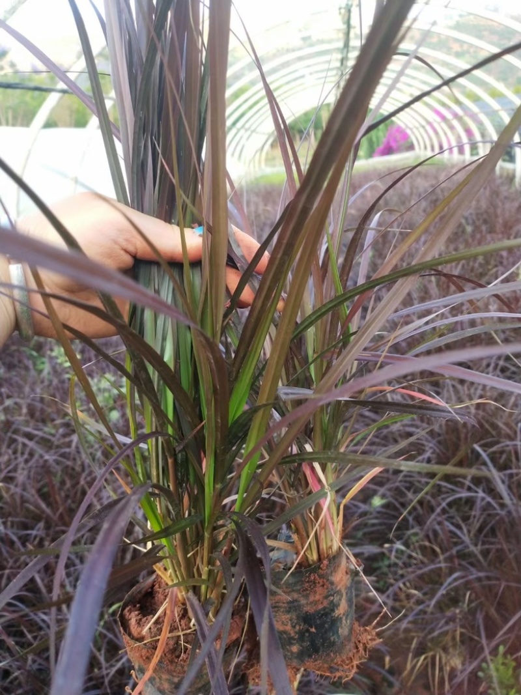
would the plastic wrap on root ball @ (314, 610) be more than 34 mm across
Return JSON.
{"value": true}
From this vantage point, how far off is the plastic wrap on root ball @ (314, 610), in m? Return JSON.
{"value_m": 0.40}
